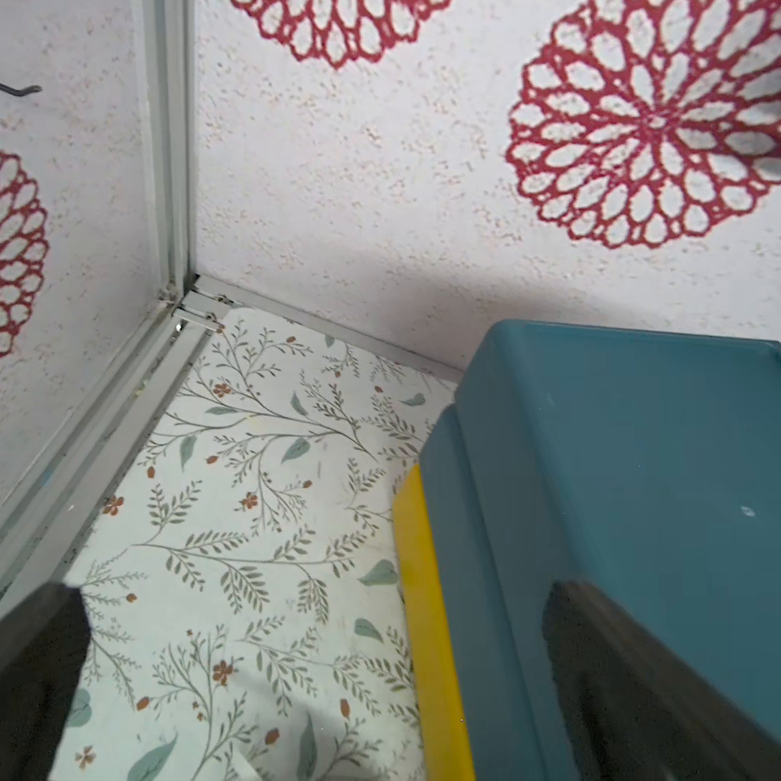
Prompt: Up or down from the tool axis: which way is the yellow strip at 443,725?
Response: Shift down.

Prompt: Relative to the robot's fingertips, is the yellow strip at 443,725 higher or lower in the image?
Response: The yellow strip at 443,725 is lower in the image.

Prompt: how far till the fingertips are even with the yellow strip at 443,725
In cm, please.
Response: Looks like 10.3 centimetres.

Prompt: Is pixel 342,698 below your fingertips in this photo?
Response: Yes.

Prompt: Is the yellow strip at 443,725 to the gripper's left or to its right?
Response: I'm going with right.

